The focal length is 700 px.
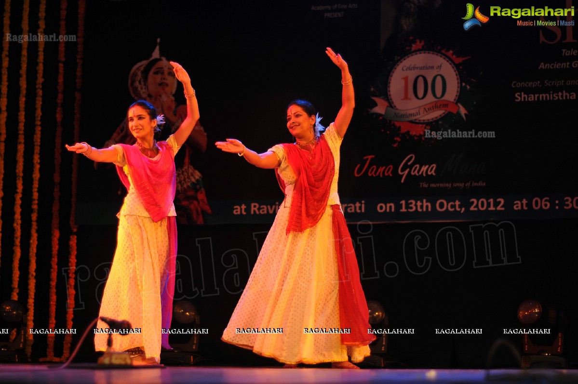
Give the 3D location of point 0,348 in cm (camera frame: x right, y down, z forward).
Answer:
(-201, 109, 486)

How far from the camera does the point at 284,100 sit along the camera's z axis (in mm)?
5367

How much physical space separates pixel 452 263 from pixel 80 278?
2.96m

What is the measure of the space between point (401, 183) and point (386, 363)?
52.0 inches

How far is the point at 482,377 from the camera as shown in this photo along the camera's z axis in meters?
2.70

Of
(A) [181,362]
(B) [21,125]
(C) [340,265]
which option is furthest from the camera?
(B) [21,125]

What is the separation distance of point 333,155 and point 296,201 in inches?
14.7

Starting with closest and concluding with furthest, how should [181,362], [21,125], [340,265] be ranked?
1. [340,265]
2. [181,362]
3. [21,125]

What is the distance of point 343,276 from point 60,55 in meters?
3.27

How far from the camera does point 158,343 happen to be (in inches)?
155

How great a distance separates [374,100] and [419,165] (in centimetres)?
59

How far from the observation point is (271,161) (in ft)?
13.1

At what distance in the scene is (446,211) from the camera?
5066 mm

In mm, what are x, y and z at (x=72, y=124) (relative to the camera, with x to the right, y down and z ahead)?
(-1781, -555, 5734)

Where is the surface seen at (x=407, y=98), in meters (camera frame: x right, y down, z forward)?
(0.89, -0.70, 5.22)

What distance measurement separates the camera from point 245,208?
5328 millimetres

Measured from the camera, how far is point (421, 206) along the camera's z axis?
16.7 feet

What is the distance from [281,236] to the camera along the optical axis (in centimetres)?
407

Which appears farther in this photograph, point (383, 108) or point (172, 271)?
point (383, 108)

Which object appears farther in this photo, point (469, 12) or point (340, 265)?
point (469, 12)

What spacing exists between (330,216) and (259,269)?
519mm

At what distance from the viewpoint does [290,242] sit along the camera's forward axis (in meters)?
4.02

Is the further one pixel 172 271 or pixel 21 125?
pixel 21 125
